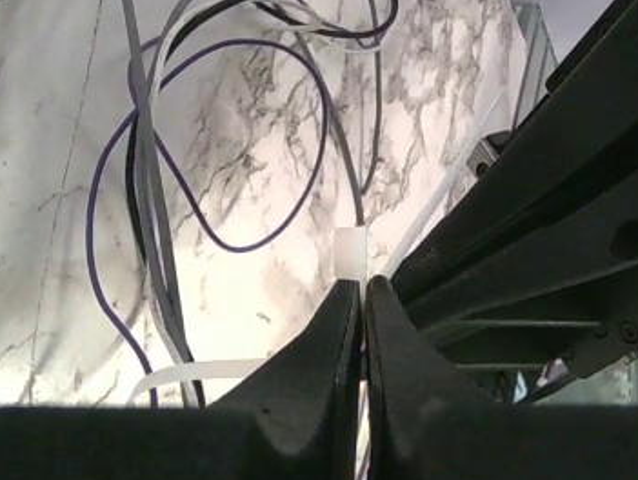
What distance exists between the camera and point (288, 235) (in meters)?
0.290

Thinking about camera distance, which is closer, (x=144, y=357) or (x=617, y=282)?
(x=617, y=282)

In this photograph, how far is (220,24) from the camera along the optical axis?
266 millimetres

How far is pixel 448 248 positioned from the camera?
0.528 feet

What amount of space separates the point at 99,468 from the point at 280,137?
10.36 inches

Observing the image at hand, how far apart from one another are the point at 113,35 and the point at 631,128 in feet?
0.517

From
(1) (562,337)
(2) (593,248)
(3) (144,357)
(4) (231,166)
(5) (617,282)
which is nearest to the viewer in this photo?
(2) (593,248)

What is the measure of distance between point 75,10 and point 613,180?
16.0 cm

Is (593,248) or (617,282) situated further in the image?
(617,282)

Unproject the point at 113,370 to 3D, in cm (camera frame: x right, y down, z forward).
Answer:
(-5.9, 3.7, 21.3)

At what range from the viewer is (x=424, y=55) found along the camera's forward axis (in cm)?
41.7

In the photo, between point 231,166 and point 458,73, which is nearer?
point 231,166

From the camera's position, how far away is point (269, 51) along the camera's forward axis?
29.1 centimetres

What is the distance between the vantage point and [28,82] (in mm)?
198

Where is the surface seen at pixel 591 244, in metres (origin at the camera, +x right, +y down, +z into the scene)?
(0.058, 0.001, 0.147)

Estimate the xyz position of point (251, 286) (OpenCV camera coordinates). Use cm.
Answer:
(-2.4, 1.7, 26.7)

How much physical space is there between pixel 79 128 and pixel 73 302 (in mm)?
50

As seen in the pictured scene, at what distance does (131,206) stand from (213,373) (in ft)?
0.200

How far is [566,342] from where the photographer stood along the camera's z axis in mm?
199

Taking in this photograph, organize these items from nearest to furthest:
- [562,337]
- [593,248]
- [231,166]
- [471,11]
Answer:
[593,248] → [562,337] → [231,166] → [471,11]

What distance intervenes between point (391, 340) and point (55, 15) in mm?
155

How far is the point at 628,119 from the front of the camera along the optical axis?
0.143 m

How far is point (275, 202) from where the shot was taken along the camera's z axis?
0.284 metres
